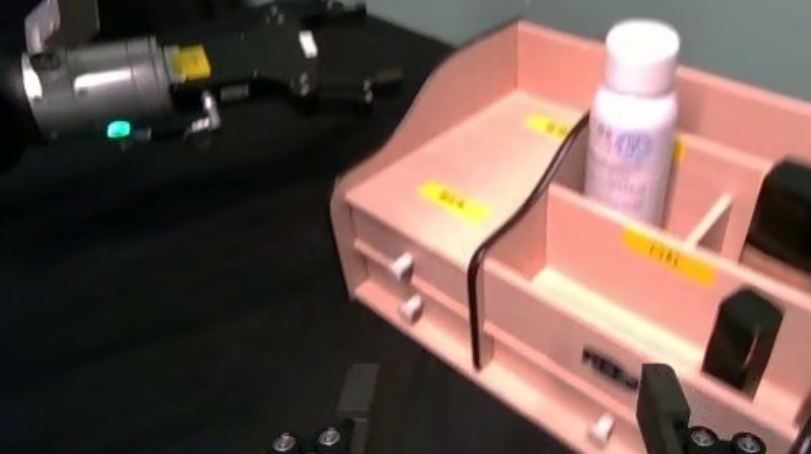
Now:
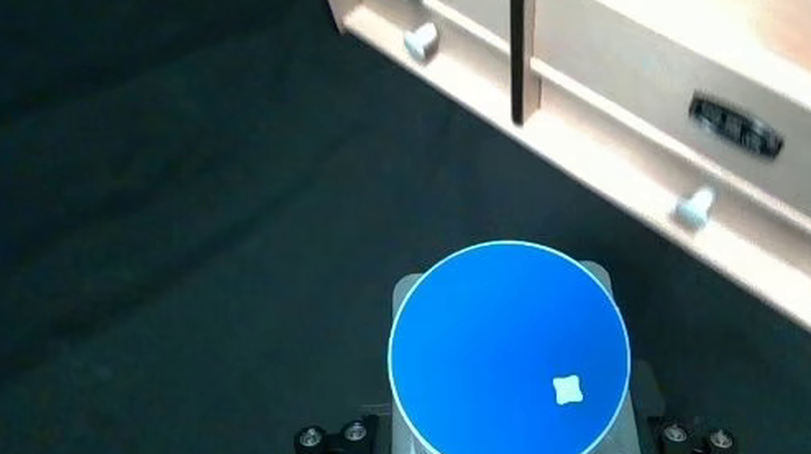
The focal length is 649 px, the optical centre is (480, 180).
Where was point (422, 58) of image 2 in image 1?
[410, 320]
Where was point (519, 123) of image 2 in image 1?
[478, 369]
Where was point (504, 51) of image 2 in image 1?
[465, 318]
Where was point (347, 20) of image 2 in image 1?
[357, 290]
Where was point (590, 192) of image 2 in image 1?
[528, 421]
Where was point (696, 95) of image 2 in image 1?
[585, 350]
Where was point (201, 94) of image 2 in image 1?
[243, 343]
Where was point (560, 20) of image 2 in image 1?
[500, 298]
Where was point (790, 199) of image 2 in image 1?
hidden
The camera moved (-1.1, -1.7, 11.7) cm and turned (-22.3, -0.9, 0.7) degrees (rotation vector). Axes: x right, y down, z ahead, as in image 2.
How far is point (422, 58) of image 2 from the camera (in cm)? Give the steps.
Match in image 1: (410, 320)
Lens distortion: small
Without the rotation = (410, 320) rotated by (22.3, 0.9, -0.7) degrees = (421, 65)
Shift in y = 65 - 58 = 7 px, too small to triangulate
Depth by eye ~ 28.8 cm
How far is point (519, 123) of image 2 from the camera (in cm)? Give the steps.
Match in image 1: (478, 369)
Lens distortion: small
Without the rotation = (478, 369) rotated by (22.3, 0.9, -0.7) degrees = (489, 111)
Shift in x = 489 - 519 = -30 px
Pixels from centre = 489 - 480 = 9 px
Depth = (focal length * move right - pixels from centre * move ahead) / shift = (649 * (-1.1) - 9 * 11.7) / (-30) = (-713.9 - 105.3) / (-30) = -819.2 / (-30) = 27.3 cm
